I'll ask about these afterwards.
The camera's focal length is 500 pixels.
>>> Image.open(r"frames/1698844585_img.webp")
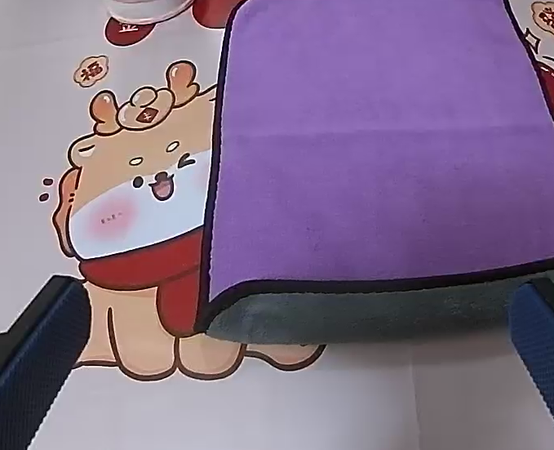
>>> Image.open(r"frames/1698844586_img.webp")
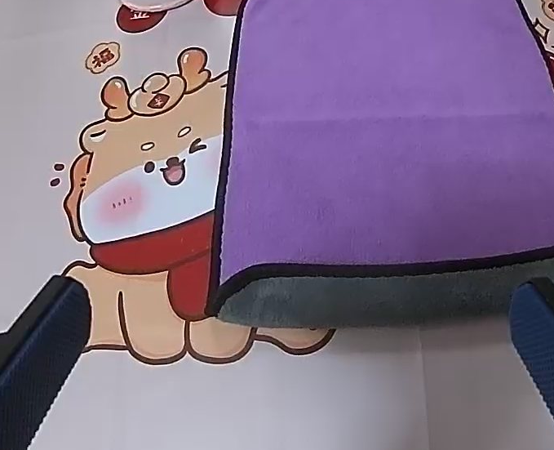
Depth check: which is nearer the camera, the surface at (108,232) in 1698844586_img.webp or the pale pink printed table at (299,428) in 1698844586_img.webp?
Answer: The pale pink printed table at (299,428) in 1698844586_img.webp.
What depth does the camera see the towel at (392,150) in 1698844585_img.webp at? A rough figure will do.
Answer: ~38 centimetres.
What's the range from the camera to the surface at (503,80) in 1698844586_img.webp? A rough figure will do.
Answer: ~39 centimetres.
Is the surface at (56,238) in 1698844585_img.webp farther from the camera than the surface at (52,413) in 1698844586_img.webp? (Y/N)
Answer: Y.
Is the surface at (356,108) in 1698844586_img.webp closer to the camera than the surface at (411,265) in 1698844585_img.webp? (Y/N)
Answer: N.
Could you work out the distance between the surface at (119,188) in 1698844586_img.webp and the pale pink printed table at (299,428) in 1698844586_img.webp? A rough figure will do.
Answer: ~22 centimetres.
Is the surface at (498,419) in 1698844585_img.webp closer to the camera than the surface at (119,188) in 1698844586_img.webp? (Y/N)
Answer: Y.
